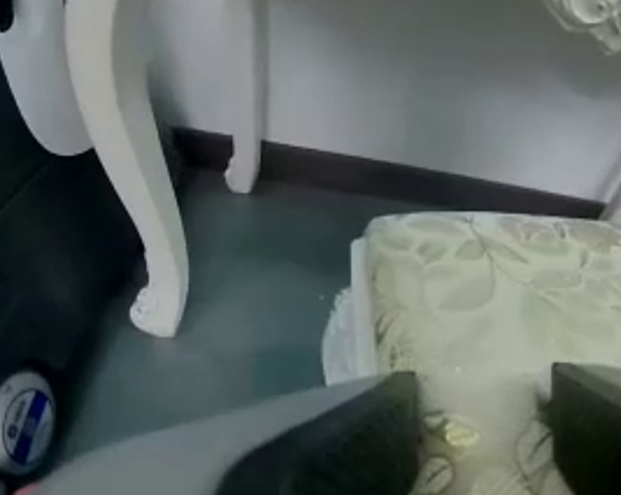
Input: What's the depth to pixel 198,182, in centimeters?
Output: 86.7 cm
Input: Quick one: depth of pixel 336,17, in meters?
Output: 0.606 m
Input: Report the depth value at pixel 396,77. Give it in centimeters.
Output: 65.8 cm
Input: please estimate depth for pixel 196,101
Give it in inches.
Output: 31.3 in
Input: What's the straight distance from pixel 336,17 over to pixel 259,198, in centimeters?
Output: 41.9 cm
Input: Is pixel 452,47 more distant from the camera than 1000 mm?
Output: No
